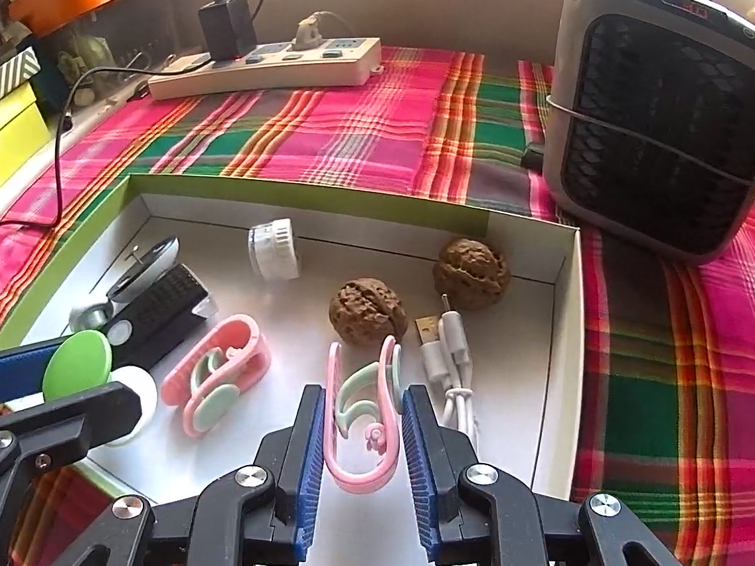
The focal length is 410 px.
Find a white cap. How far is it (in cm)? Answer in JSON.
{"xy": [273, 247], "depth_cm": 16.7}
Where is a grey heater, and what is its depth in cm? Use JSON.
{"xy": [663, 115], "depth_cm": 12.4}
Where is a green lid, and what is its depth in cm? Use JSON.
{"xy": [77, 365], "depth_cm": 10.9}
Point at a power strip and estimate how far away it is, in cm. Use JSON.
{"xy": [263, 69], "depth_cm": 32.8}
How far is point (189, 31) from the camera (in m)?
0.495
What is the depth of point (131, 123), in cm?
35.4
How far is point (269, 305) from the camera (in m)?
0.178
